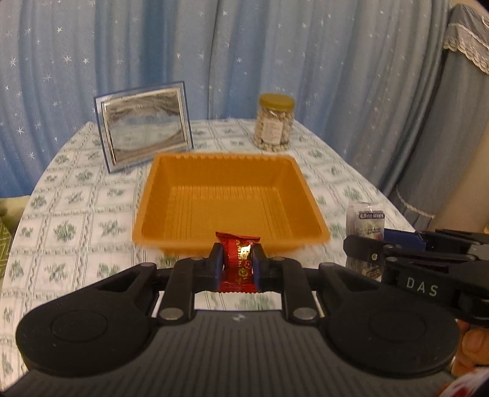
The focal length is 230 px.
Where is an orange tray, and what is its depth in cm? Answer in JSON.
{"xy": [196, 196], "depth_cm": 42.7}
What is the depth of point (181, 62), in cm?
59.2
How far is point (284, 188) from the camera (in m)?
0.439
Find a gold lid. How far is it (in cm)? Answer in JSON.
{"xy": [277, 102], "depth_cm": 52.8}
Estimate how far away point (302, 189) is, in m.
0.381
